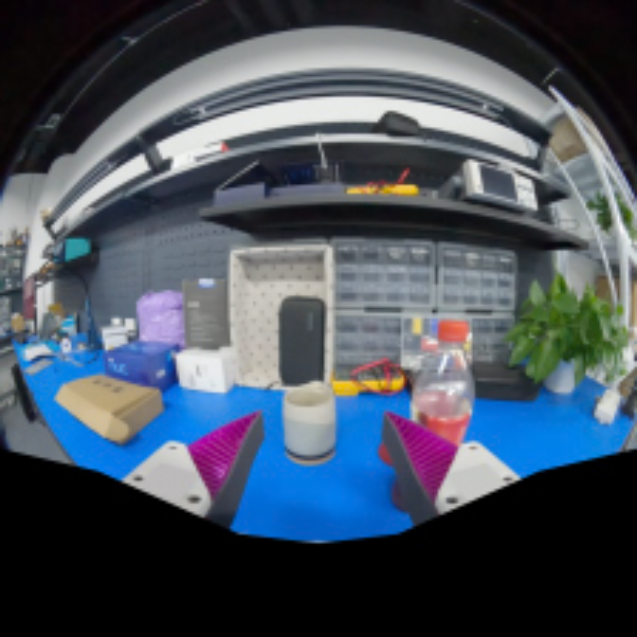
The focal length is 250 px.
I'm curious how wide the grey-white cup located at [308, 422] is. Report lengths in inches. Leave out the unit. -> 2.6
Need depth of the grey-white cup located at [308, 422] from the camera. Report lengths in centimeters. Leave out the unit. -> 31.2
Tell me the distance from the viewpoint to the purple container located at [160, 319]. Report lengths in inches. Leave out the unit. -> 24.8
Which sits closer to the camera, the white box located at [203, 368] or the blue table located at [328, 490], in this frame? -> blue table
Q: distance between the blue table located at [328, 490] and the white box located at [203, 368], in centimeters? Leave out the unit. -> 42.8
